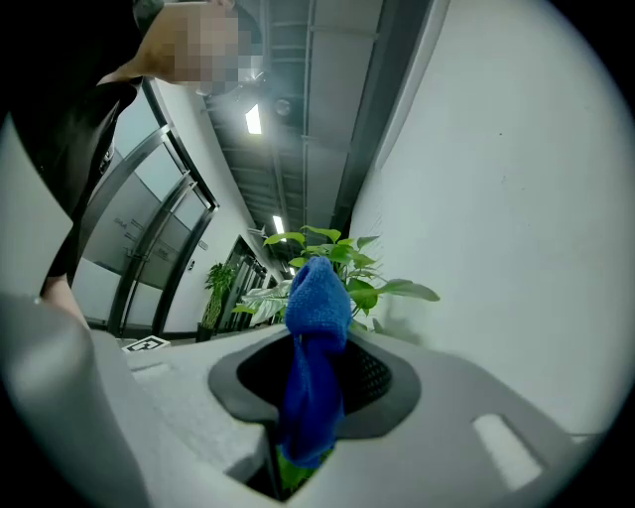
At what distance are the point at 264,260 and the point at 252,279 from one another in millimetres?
873

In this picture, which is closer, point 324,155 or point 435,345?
point 435,345

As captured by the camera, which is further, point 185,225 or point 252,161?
point 252,161

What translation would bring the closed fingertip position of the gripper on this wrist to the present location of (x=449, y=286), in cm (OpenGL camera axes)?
(41.3, -4.8, -26.4)

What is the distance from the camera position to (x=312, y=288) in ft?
0.259

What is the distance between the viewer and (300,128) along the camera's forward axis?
1747mm

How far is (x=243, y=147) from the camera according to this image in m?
2.175

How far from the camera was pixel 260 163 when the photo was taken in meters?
2.458

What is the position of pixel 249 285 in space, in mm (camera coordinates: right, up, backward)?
(-2441, -1122, -4964)

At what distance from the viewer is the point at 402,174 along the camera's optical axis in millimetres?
873

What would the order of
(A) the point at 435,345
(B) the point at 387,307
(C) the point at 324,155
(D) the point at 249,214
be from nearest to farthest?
(A) the point at 435,345, (B) the point at 387,307, (C) the point at 324,155, (D) the point at 249,214

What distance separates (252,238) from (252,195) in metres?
1.500

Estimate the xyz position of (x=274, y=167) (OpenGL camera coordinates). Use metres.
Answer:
(-0.790, 1.545, -2.403)

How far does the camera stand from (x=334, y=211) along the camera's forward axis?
2778mm

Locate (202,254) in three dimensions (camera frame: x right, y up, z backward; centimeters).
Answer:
(-228.3, -1.8, -253.0)

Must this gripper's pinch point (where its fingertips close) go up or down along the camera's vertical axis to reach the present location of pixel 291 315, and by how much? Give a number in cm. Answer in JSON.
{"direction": "up", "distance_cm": 2.1}

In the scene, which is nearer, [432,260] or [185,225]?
[432,260]

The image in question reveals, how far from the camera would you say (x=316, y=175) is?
2066 mm

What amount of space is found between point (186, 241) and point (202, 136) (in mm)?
1832

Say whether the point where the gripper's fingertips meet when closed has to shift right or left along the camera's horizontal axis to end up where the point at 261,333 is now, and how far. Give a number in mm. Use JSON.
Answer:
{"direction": "left", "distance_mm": 28}

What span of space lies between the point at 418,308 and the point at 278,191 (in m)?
3.175

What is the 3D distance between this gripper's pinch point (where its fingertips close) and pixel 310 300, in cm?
4.3

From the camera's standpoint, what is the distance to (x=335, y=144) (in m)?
1.580

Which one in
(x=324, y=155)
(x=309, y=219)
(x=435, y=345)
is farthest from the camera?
(x=309, y=219)

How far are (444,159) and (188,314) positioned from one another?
3.849 m

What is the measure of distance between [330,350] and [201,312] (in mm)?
3767

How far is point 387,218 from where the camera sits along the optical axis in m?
1.019
